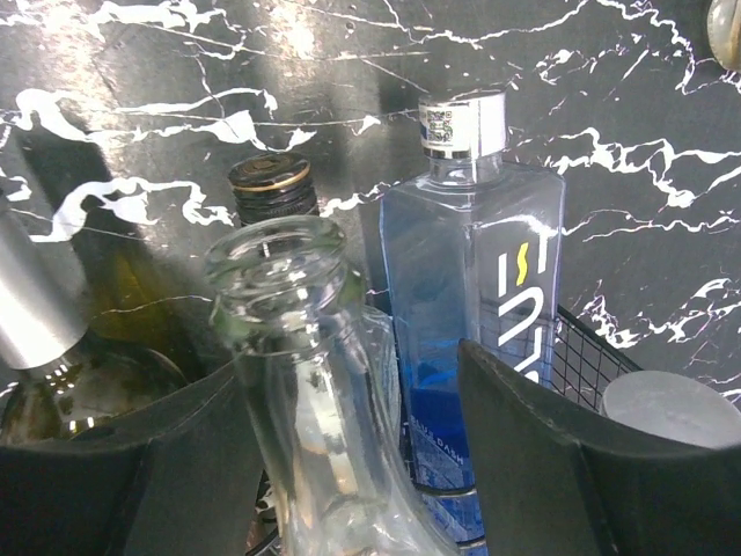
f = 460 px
Suppose you tipped the photo onto its side so its top edge faced right. Which of the blue bottle @ 471,228 or the dark bottle @ 81,379 would sit nearer the left edge? Answer in JSON. Answer: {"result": "the dark bottle"}
Suppose the dark bottle @ 81,379 and a cup placed at the exact middle of the image trade positions. Which way does the dark bottle @ 81,379 travel, right or left? Answer in JSON. Answer: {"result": "right"}
Moving leftward in the image from the blue bottle @ 471,228, is the gripper heading away from or toward the dark bottle @ 81,379? Answer in JSON. Answer: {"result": "toward"}
Which direction, left or right, in the image should the black cap @ 271,184 be carried to place it onto the silver cap @ 464,124? Answer in JSON. Answer: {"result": "right"}
